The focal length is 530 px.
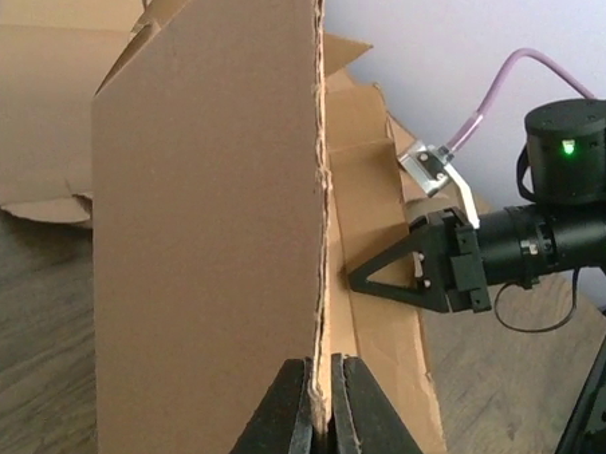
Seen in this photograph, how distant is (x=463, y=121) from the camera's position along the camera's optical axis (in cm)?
82.0

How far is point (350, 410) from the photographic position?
0.233ft

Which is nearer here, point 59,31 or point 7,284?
point 7,284

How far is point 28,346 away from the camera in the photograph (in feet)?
1.218

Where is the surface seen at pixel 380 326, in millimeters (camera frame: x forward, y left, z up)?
(426, -62, -79)

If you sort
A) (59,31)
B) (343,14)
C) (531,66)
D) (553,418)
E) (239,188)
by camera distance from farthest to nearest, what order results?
(343,14), (531,66), (59,31), (553,418), (239,188)

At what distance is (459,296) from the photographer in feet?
1.264

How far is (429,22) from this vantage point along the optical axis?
803 millimetres

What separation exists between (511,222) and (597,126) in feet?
0.299

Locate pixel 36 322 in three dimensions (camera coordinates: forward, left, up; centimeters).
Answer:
(38.3, 19.0, -6.8)

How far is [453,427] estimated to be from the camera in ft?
1.594

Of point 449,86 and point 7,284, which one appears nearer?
point 7,284

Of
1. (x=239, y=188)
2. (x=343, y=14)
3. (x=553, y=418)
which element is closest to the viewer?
(x=239, y=188)

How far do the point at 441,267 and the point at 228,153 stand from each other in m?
0.259

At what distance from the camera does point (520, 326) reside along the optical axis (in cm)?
62.6

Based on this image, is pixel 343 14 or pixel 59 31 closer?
pixel 59 31

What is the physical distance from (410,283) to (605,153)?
0.552ft

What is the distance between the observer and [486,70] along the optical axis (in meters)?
0.773

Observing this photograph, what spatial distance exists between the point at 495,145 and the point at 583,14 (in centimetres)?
21.8

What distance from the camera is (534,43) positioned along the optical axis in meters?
0.720

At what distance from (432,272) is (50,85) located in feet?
1.385

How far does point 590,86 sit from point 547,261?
0.435m

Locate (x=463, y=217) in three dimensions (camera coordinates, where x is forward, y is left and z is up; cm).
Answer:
(39.7, -12.2, 0.7)
